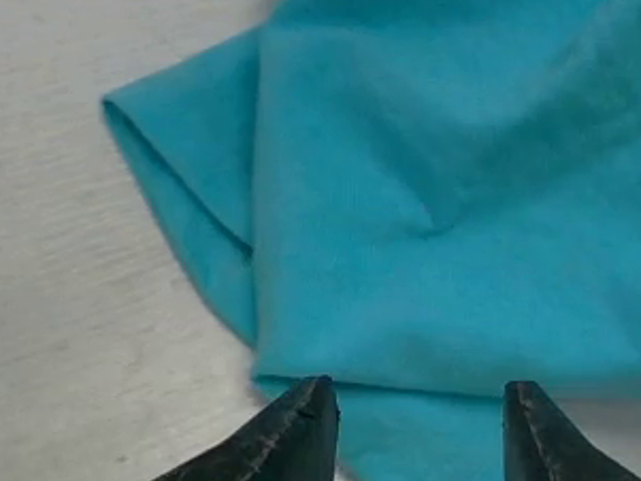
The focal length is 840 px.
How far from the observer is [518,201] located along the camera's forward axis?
0.713ft

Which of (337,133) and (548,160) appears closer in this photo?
(548,160)

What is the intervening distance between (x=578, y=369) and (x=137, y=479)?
0.117 meters

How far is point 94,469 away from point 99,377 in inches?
0.95

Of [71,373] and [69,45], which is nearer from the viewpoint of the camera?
[71,373]

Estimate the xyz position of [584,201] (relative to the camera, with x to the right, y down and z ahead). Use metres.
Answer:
(0.068, -0.010, 0.210)

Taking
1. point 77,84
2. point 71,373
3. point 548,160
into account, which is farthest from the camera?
point 77,84

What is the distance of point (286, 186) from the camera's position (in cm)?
23.4

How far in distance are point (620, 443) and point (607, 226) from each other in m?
0.072

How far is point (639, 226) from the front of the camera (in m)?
0.203

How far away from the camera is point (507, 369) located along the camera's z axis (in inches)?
8.27

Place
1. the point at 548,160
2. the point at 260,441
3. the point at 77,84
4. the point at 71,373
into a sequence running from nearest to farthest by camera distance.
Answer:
1. the point at 260,441
2. the point at 548,160
3. the point at 71,373
4. the point at 77,84

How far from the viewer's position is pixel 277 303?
22.6 centimetres

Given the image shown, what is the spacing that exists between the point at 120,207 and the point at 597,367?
0.462 feet

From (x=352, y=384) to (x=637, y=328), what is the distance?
0.253 feet

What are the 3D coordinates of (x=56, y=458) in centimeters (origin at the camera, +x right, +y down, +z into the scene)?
(-6.7, 5.6, 22.2)

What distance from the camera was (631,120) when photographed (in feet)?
0.652

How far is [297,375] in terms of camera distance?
223mm

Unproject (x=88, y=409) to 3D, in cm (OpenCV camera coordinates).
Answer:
(-6.0, 4.5, 22.7)

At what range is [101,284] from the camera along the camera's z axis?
0.241 meters

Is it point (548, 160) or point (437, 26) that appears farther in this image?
point (437, 26)

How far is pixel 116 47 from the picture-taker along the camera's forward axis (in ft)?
0.890

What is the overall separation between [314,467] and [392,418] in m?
0.097
